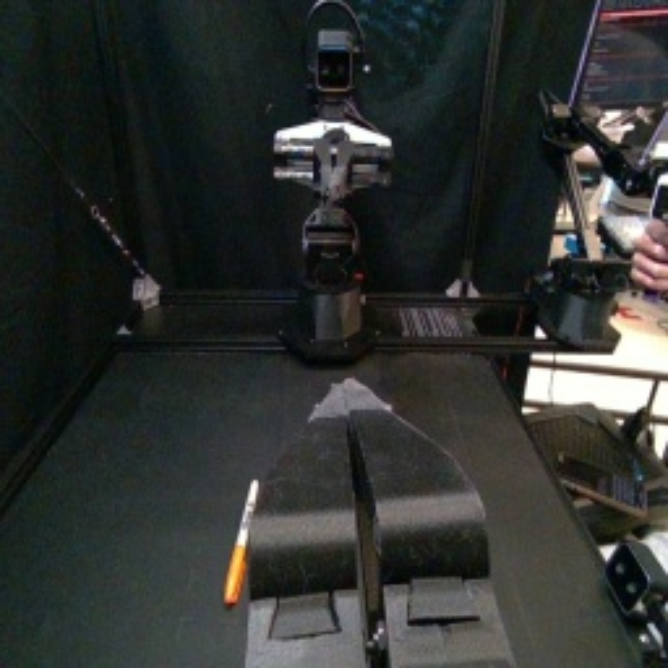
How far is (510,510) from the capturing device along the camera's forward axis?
523 millimetres

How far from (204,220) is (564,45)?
2.916 ft

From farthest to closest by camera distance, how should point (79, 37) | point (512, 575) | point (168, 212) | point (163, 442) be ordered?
1. point (168, 212)
2. point (79, 37)
3. point (163, 442)
4. point (512, 575)

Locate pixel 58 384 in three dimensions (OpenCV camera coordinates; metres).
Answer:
(-0.466, 0.059, 0.686)

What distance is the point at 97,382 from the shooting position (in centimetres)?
71.2

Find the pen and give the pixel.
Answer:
(241,544)

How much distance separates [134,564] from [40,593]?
0.09 metres

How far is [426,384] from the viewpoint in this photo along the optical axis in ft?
2.37

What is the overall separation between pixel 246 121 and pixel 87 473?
2.202 ft

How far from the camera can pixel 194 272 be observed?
1076 millimetres

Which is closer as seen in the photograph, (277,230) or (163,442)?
(163,442)

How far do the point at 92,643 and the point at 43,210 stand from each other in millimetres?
525

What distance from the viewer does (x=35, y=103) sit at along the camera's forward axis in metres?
0.65

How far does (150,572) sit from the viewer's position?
0.45m

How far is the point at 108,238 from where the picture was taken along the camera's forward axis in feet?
2.83

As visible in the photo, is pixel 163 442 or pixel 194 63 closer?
pixel 163 442

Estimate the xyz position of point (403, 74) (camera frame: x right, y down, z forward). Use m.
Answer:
(0.159, -0.451, 0.924)

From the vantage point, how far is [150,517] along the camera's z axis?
500mm
